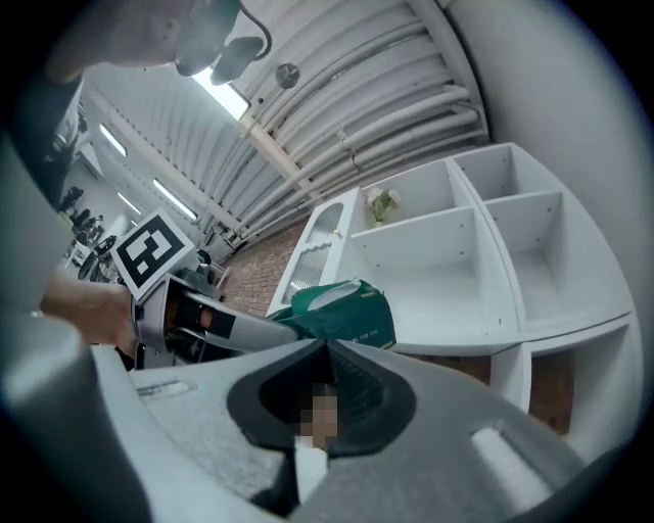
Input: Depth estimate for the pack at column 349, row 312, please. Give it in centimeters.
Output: 15.1 cm
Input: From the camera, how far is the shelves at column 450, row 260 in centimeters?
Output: 47.0 cm
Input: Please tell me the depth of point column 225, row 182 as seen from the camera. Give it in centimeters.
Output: 226.2 cm
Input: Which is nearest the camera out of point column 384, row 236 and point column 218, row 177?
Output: point column 384, row 236
